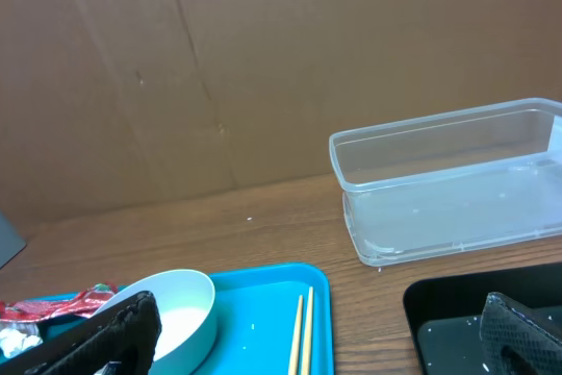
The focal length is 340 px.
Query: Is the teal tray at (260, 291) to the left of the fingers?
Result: yes
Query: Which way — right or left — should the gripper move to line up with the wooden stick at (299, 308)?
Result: left
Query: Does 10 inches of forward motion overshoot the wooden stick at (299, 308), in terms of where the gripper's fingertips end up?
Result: yes
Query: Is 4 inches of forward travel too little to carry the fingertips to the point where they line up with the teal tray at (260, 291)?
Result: yes
